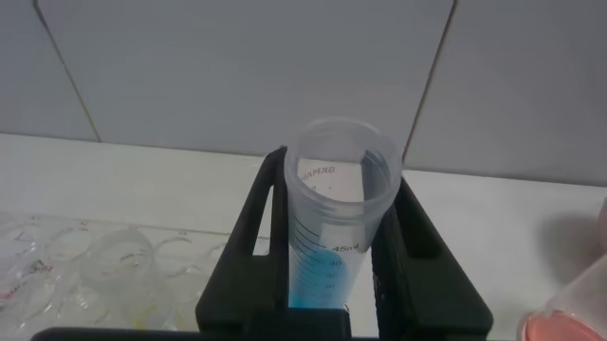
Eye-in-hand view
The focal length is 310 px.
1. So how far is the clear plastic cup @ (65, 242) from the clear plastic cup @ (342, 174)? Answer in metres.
0.288
